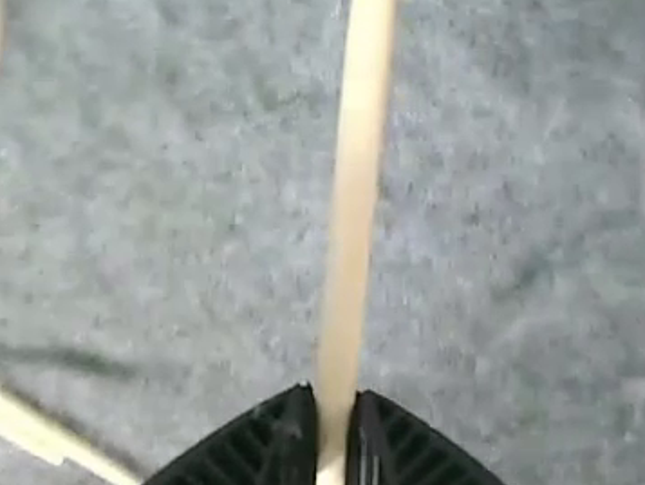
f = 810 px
the point at <476, 75> z distance from camera (centimeters) = 20.7
depth reading for the point at <380, 207> (centimeters) = 22.1
camera depth of the point at <454, 355> (centimeters) = 23.3
depth reading for the point at <551, 64> (centimeters) = 20.4
depth at the point at <570, 198> (centimeters) = 21.5
